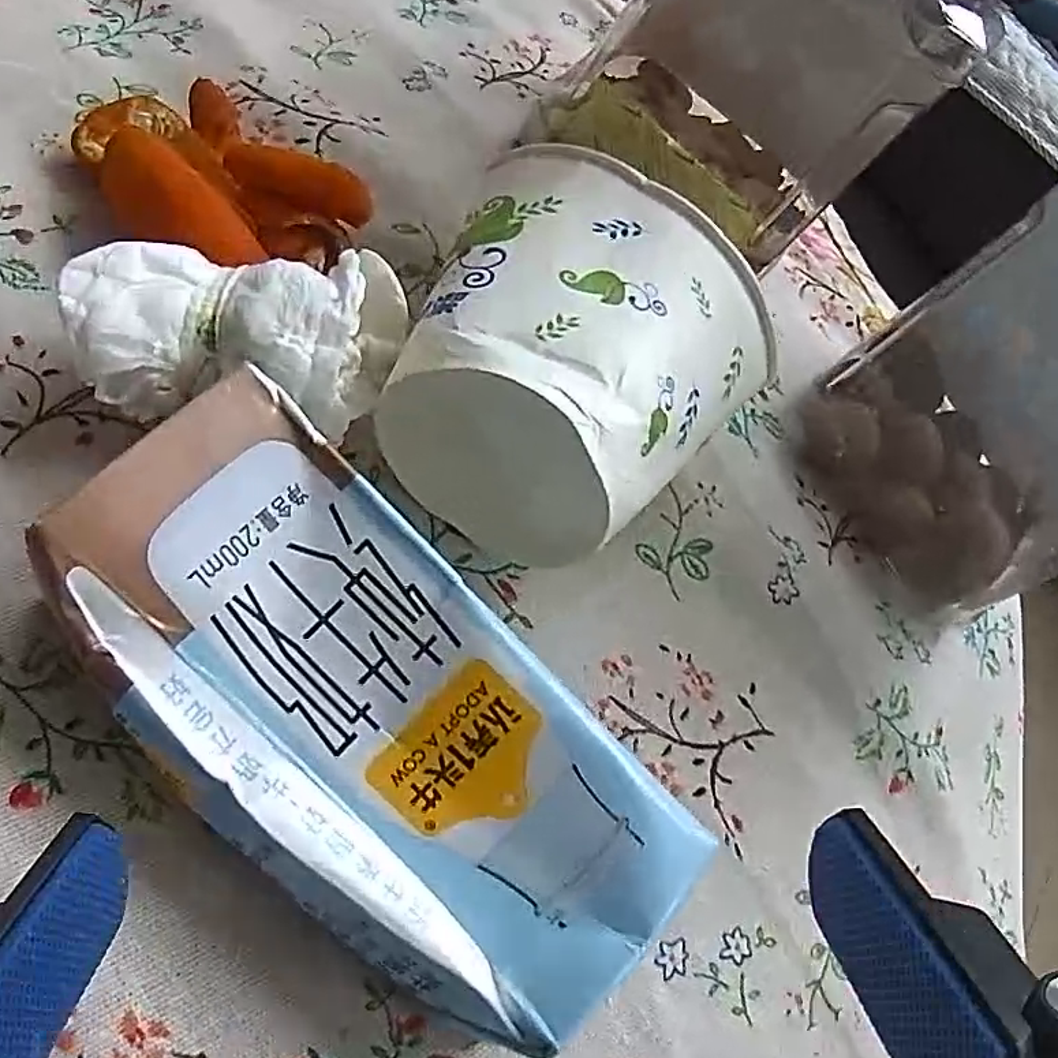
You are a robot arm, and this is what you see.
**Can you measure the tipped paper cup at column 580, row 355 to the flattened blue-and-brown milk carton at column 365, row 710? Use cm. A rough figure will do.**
7 cm.

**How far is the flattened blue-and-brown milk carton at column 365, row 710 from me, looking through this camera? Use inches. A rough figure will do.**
5 in.

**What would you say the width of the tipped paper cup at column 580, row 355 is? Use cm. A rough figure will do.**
6 cm.

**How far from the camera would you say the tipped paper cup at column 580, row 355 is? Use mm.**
150 mm.

